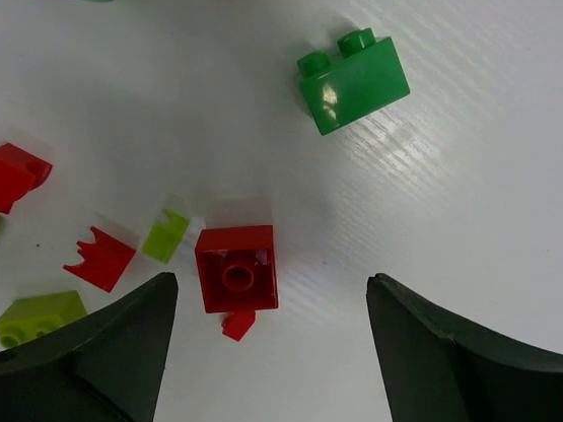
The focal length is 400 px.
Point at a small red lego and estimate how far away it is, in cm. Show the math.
Position in the image: (107, 257)
Opposite edges: (87, 281), (112, 237)
Size in the image = sqrt((112 - 87)^2 + (281 - 237)^2) = 51 px
Real size: about 2.1 cm
Distance from the camera = focal length * real size / size in the image = 400 * 2.1 / 51 = 16.5 cm
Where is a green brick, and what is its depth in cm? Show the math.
Position in the image: (346, 85)
Opposite edges: (305, 99), (397, 55)
Size in the image = sqrt((397 - 305)^2 + (99 - 55)^2) = 102 px
Real size: about 3.1 cm
Distance from the camera = focal length * real size / size in the image = 400 * 3.1 / 102 = 12.2 cm
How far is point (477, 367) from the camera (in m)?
0.069
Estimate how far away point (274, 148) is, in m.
0.166
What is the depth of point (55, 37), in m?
0.146
